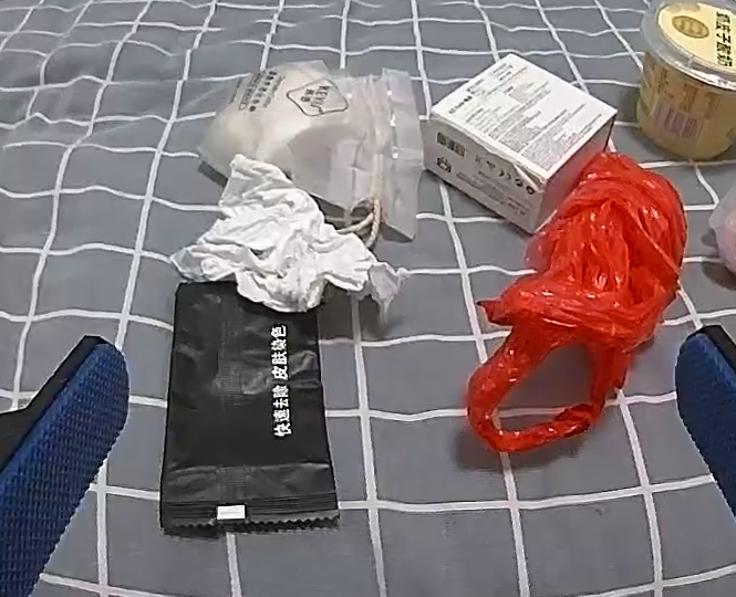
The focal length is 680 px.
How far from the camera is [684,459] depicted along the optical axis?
0.231 meters

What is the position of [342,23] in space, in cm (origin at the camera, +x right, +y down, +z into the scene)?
(-1.8, -18.5, 43.4)

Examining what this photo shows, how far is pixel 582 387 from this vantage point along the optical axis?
0.255m

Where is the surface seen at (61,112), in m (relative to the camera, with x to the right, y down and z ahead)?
(-0.181, -0.101, 0.359)

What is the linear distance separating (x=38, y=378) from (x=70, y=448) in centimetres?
17.8

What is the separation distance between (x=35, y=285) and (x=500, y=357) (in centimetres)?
20.1

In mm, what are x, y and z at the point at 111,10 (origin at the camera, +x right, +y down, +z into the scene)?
(-191, -202, 440)

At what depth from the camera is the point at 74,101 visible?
0.365m

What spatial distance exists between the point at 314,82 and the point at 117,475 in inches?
8.18

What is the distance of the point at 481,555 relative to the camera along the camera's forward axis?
8.64 inches

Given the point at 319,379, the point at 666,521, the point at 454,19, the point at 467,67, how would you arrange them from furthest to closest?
the point at 454,19, the point at 467,67, the point at 319,379, the point at 666,521

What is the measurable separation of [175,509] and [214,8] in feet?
1.188

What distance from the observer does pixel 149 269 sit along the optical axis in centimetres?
28.8

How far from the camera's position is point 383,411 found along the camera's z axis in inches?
9.90

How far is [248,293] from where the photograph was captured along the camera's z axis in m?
0.270

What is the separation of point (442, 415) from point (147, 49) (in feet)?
0.988

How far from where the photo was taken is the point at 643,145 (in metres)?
0.359

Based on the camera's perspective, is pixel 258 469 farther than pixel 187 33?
No

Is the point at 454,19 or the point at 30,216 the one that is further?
the point at 454,19

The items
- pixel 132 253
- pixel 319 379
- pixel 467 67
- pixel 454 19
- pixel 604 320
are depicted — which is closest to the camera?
pixel 604 320

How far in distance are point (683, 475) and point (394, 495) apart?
10.5 cm

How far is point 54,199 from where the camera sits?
1.019 ft

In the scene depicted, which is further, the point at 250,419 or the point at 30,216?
the point at 30,216
